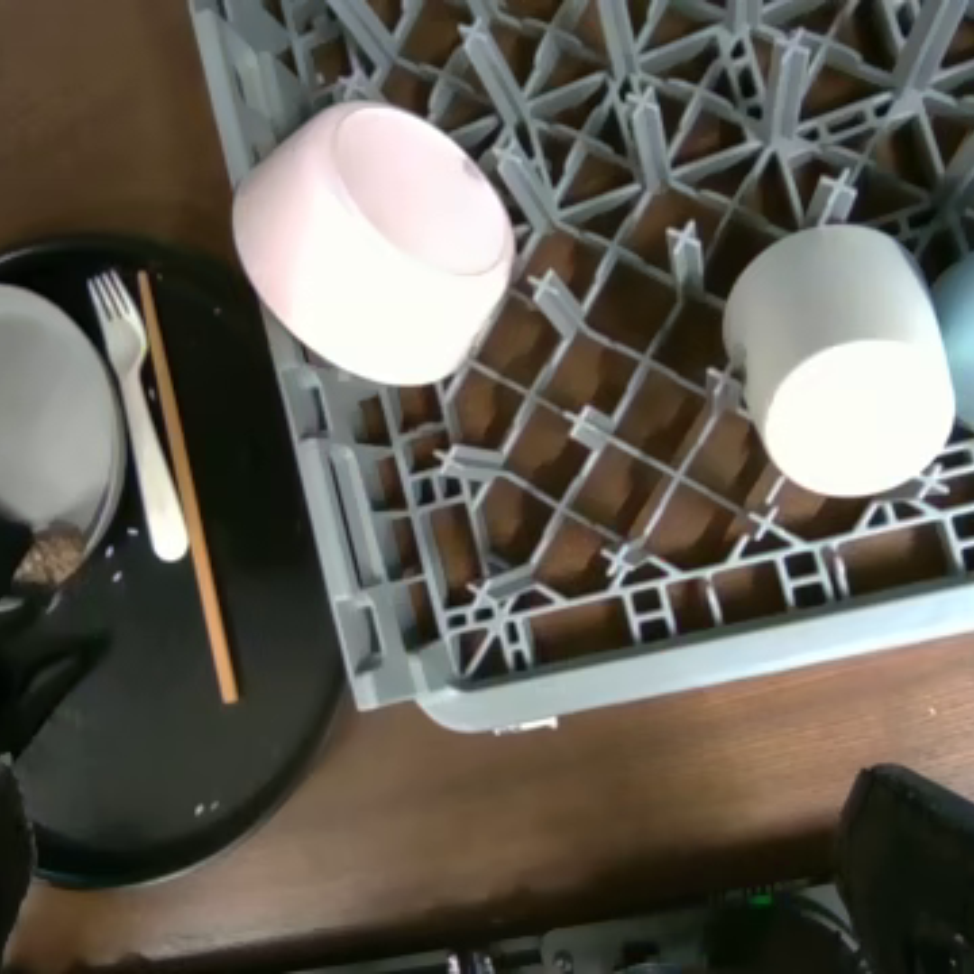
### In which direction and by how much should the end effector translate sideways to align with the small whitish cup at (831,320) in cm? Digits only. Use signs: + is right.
+12.6

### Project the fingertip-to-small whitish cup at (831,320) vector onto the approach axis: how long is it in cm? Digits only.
20.6

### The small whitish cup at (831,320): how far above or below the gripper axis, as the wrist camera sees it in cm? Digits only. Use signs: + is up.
+0.3

